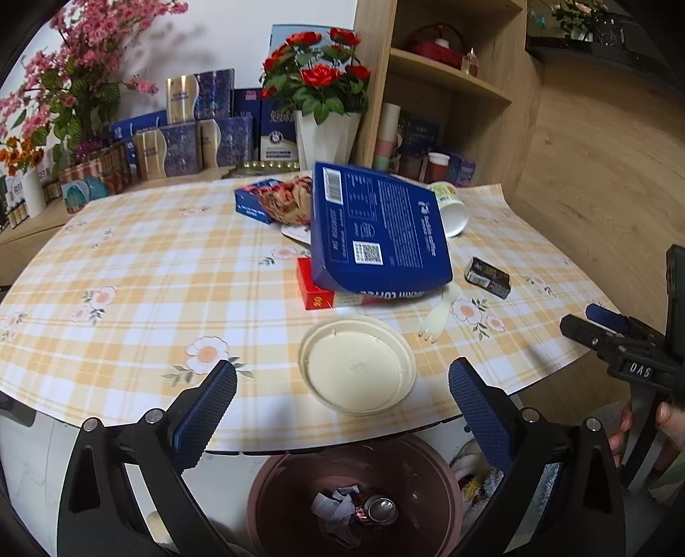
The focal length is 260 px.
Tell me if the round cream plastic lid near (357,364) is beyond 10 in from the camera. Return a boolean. false
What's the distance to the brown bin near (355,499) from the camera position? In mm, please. 357 mm
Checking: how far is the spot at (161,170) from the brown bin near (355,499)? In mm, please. 986 mm
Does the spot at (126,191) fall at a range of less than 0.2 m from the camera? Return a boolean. false
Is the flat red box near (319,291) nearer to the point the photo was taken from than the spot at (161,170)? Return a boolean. true
